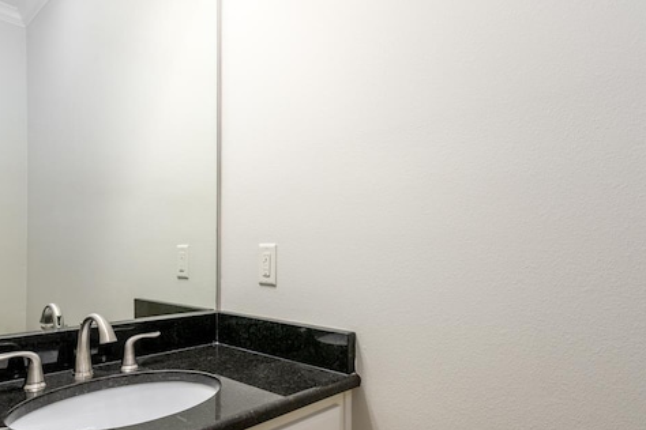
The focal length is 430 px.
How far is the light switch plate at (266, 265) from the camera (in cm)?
122.7
